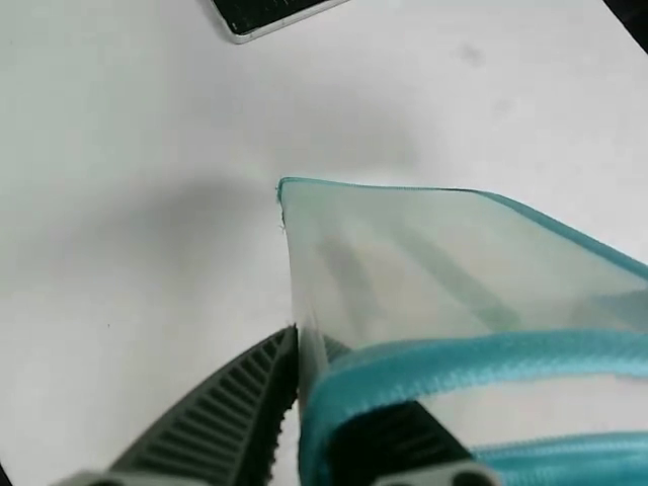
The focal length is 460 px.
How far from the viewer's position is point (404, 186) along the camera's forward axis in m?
0.36

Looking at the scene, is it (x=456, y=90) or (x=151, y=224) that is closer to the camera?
(x=151, y=224)

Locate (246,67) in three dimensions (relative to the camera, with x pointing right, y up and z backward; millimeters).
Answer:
(-62, 141, -365)

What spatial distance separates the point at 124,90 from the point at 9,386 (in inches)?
8.66

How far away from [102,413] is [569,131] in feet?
1.36

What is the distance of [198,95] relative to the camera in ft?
1.16

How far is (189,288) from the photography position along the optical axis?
0.32 metres

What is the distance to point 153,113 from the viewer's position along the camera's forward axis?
34.6cm

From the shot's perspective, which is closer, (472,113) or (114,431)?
(114,431)

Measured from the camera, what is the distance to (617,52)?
410 millimetres

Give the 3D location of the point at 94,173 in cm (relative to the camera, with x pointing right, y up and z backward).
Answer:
(-16.6, 5.1, -33.0)

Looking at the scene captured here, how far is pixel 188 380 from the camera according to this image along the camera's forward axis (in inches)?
12.00

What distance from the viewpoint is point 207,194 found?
33.6cm

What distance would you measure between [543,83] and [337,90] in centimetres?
17.9

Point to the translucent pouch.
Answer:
(435,263)

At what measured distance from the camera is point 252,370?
0.11m

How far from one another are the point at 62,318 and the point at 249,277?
0.12 meters
